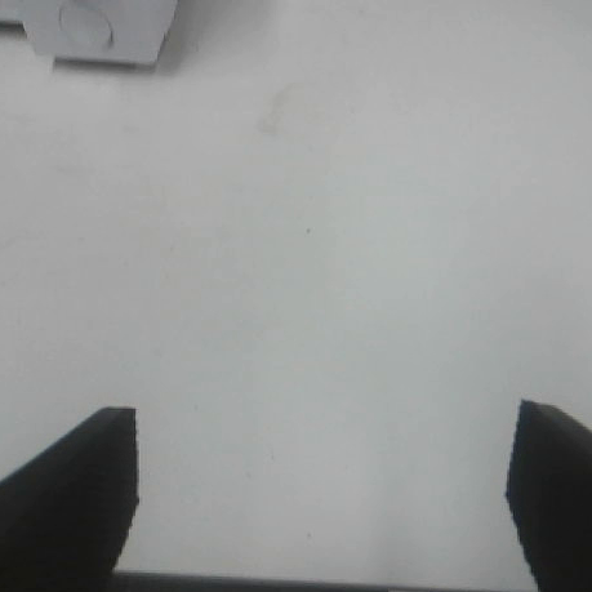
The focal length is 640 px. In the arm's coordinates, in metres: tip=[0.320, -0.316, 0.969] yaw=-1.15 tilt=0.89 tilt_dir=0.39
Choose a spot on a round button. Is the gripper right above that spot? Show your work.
Round button: pixel (83, 22)
Where the gripper would land: (300, 583)
Offset right in the picture ≈ -0.156 m
Offset up in the picture ≈ 0.357 m
Picture right, in the arm's axes = (cos(yaw), sin(yaw)) = (cos(-1.15), sin(-1.15)) = (0.408, -0.913)
Picture up, in the arm's axes = (-sin(yaw), cos(yaw)) = (0.913, 0.408)
Move = offset right × picture right + offset up × picture up = -0.156 × (0.408, -0.913) + 0.357 × (0.913, 0.408) = (0.262, 0.288) m
Goal = tip + move = (0.320, -0.316) + (0.262, 0.288) = (0.582, -0.028) m
Distance to move = √(0.262² + 0.288²) = 0.389 m
Lined up (within 0.02 m)? 0.389 ≥ 0.02, so no
